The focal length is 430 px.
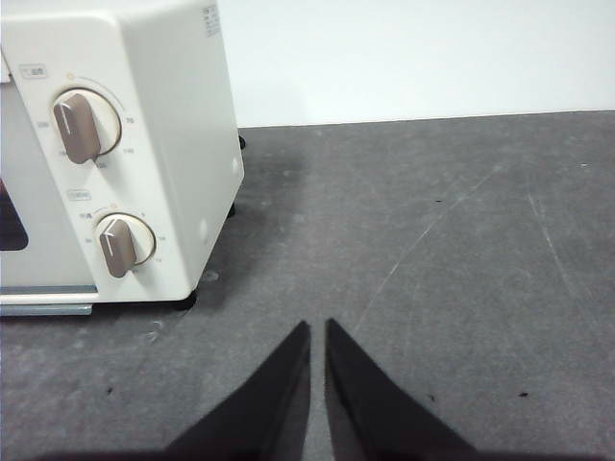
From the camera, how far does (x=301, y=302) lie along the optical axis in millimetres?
332

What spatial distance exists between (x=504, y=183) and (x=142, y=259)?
39.4 centimetres

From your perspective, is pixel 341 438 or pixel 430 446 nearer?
pixel 430 446

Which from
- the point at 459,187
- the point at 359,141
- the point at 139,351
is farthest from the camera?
the point at 359,141

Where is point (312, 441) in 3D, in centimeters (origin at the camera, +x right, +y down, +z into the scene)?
(-0.1, 11.4, 23.3)

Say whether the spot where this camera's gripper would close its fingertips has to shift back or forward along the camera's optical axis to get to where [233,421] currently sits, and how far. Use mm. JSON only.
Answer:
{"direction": "back", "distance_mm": 50}

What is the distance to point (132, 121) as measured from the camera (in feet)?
0.77

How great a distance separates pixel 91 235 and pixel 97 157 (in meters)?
0.06

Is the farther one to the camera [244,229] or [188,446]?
[244,229]

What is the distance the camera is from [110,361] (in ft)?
0.95

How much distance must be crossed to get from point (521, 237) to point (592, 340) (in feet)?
0.42

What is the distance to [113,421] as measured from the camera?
251mm

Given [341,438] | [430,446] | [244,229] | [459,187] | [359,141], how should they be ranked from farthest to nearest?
[359,141] > [459,187] > [244,229] > [341,438] > [430,446]

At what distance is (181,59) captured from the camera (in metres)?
0.29

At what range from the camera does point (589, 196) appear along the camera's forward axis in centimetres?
45.5

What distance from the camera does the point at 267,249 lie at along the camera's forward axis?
399 mm

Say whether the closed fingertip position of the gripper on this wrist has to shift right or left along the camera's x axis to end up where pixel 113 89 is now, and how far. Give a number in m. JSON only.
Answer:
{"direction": "left", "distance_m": 0.105}

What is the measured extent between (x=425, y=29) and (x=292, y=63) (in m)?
0.20

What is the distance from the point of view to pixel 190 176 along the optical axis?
11.81 inches

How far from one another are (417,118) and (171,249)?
53.7 centimetres

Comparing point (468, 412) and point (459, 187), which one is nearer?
point (468, 412)

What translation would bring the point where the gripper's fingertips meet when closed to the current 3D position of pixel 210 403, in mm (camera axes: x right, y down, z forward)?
(-63, 74, 134)

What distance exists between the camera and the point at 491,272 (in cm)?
35.2

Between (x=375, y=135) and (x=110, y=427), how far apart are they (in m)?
0.52

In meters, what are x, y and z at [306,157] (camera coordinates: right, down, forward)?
(-0.013, -0.099, 0.592)

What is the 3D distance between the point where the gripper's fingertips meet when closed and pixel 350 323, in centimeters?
19.1

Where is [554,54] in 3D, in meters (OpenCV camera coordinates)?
(0.355, -0.260, 0.644)
